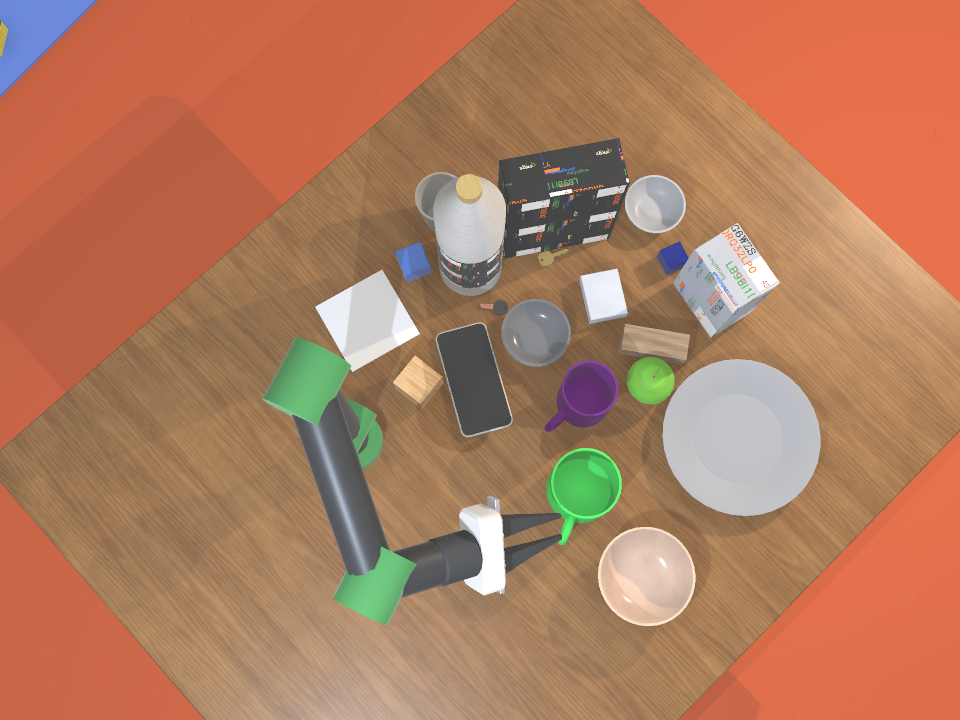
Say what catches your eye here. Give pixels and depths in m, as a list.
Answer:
- box [724,280]: 1.391 m

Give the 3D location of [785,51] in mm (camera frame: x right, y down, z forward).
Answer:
(655, -661, 2371)

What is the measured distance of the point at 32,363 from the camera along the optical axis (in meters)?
2.226

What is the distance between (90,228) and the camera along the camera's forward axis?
7.497 ft

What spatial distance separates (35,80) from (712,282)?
1.636m

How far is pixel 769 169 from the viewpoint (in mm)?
1590

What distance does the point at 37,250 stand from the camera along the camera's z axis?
2.275m

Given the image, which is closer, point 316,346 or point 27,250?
point 316,346

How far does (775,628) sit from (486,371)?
37.90 inches

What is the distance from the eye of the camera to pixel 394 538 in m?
1.481

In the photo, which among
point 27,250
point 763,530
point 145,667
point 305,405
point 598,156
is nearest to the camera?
point 305,405

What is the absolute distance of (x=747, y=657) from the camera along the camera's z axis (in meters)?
2.113

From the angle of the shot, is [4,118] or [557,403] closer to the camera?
[557,403]

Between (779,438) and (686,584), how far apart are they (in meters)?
0.241

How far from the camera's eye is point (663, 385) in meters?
1.469

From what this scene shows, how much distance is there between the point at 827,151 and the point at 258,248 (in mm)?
1321

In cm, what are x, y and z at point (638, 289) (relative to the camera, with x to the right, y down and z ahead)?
(22.2, -9.9, 155.3)

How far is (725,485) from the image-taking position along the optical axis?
149.0 centimetres
